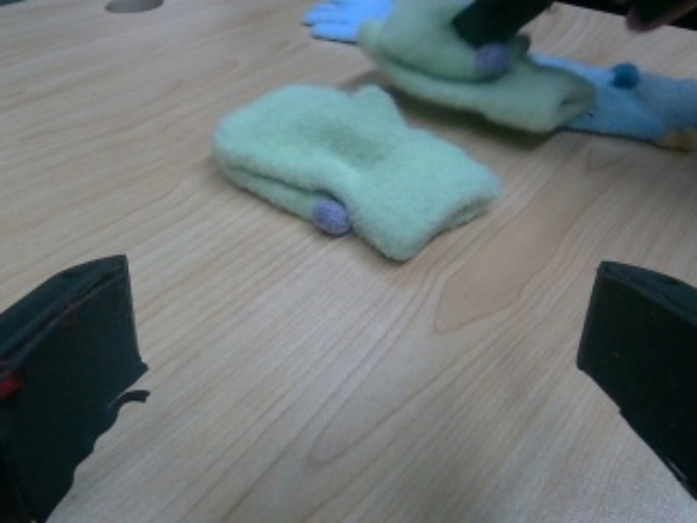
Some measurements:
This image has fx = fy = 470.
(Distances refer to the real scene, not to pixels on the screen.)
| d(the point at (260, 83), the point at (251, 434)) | 23 cm |
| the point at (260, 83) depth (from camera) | 29 cm |
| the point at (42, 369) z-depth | 6 cm |
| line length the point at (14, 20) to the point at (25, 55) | 9 cm |
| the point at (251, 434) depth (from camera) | 13 cm |
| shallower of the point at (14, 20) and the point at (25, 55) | the point at (25, 55) |
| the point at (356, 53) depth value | 33 cm |
